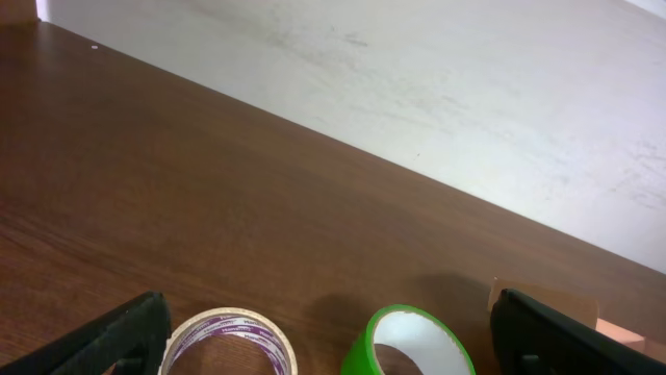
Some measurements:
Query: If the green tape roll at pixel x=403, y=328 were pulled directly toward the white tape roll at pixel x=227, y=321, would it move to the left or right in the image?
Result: left
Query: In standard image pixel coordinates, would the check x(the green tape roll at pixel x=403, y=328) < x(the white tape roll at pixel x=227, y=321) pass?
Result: no
